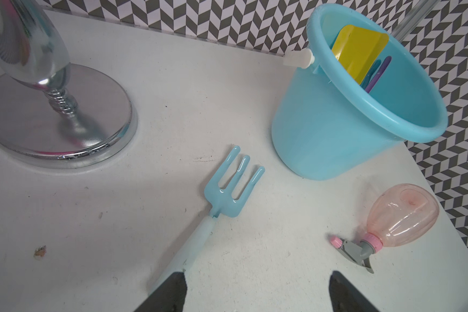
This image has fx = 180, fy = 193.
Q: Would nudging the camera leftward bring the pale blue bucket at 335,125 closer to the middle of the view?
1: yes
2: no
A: 2: no
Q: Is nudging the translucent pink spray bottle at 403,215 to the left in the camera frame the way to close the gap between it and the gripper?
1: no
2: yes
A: 2: yes
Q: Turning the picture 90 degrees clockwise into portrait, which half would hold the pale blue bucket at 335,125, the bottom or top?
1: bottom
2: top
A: 1: bottom
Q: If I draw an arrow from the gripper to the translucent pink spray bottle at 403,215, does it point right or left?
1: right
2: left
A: 1: right
